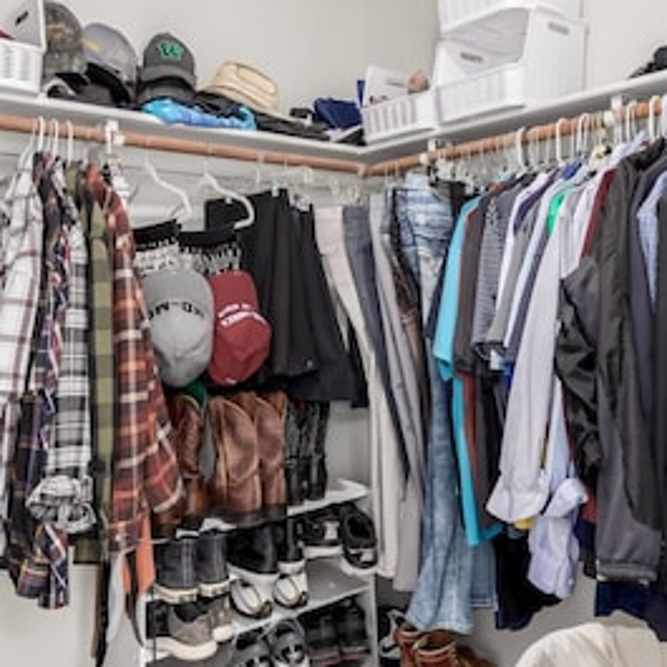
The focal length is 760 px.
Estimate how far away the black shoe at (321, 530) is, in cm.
220.1
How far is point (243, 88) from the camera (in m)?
2.199
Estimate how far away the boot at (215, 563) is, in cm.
197.4
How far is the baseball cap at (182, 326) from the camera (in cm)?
175.9
